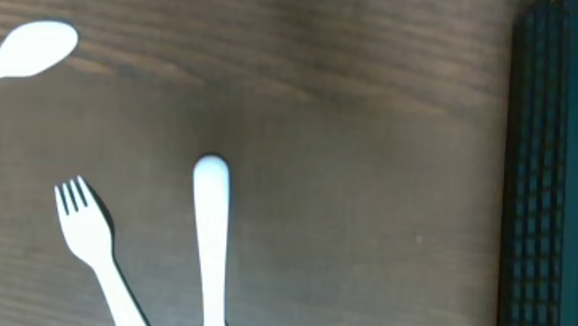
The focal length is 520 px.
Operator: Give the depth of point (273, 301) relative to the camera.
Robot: approx. 317 millimeters
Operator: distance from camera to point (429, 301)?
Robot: approx. 328 millimeters
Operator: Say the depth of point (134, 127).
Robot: approx. 330 millimeters
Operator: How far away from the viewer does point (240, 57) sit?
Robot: approx. 348 millimeters
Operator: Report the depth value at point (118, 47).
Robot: approx. 340 millimeters
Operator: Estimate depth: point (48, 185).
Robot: approx. 315 millimeters
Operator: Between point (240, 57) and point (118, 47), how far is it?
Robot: approx. 81 millimeters
